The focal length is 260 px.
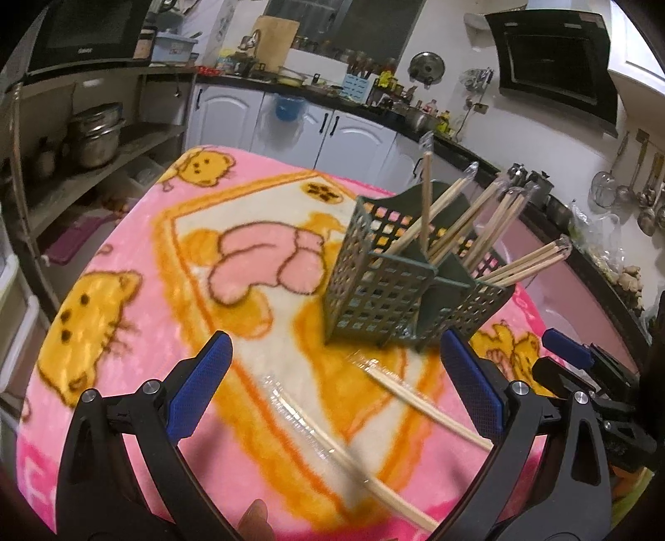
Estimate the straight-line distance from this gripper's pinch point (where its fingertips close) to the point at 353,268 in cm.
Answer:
8.6

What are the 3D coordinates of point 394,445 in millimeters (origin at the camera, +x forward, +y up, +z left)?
(172, -151, -52)

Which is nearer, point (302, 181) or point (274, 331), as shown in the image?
point (274, 331)

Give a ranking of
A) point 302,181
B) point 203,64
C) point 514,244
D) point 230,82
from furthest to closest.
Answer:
point 203,64 > point 230,82 > point 514,244 > point 302,181

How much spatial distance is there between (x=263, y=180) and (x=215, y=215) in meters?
0.171

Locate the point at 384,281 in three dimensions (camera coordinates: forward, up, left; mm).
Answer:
(202, -13, -42)

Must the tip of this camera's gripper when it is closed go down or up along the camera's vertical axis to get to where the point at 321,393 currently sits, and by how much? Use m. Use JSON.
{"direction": "down", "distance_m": 0.072}

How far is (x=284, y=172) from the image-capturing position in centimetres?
53.9

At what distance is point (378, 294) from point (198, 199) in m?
0.312

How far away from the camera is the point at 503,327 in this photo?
34.1 centimetres

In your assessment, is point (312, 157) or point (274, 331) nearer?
point (274, 331)

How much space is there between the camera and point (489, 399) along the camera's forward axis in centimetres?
6.2

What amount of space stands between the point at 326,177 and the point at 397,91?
157.8 centimetres

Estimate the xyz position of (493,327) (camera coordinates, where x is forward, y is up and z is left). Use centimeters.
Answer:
(34.0, -9.8, -25.6)

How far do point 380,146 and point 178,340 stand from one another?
1540 millimetres

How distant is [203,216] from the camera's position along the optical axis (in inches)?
12.81

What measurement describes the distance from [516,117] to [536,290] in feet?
4.161

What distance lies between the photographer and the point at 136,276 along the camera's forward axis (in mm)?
210

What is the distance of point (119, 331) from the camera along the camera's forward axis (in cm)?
16.2

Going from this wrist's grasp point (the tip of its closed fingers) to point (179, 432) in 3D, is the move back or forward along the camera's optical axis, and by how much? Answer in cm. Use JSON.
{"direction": "back", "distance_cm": 7.3}

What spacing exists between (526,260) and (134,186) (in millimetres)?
1270

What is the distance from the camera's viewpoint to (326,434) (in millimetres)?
167

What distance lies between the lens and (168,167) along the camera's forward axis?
1.145 meters

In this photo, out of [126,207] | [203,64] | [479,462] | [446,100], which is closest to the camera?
[479,462]

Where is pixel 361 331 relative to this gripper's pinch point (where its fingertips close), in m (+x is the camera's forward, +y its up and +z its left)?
(0.109, -0.029, -0.029)

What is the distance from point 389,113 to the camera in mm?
1549

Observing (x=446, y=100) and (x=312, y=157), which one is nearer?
(x=312, y=157)
